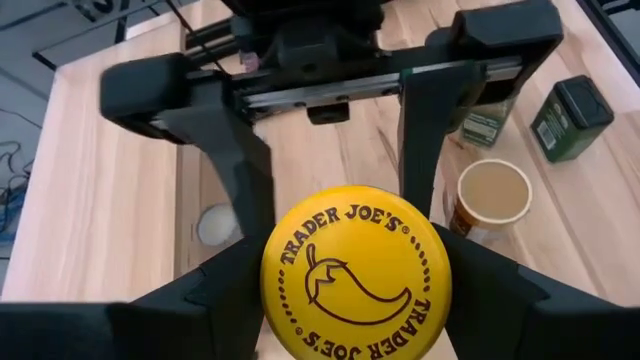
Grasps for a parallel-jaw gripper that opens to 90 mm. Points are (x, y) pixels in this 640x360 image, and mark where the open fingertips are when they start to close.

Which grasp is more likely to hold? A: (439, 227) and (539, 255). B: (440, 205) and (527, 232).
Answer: B

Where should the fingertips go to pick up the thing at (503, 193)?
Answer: [[446, 181], [531, 225]]

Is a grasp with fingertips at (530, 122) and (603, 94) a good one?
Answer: Yes

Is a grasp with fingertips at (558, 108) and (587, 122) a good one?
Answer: No

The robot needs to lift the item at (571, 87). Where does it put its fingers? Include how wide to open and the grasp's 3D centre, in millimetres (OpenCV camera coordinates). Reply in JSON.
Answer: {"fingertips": [[536, 95], [613, 137]], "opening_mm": 82, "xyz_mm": [260, -71, 333]}

